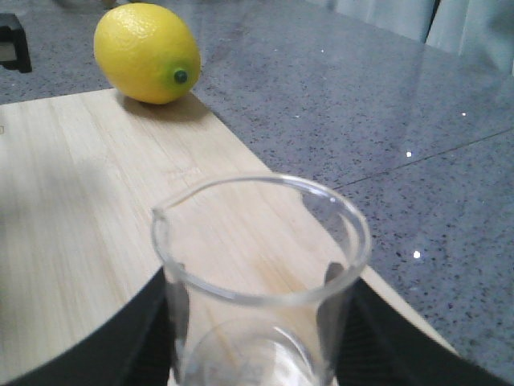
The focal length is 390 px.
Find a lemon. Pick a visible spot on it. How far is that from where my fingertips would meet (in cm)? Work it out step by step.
Where the fingertips would meet: pixel (262, 291), depth ≈ 11.7 cm
Lemon: pixel (147, 54), depth ≈ 24.3 cm
Forward = object depth - fingertip depth = 24.3 - 11.7 = 12.6 cm
Right of the fingertips ≈ -7.0 cm
Down from the fingertips ≈ -11.2 cm
Straight-line distance = √(forward² + right² + down²) = √(12.6² + (-7.0)² + (-11.2)²) = 18.3 cm
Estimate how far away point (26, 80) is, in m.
0.359
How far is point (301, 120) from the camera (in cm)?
32.1
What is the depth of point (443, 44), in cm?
49.1
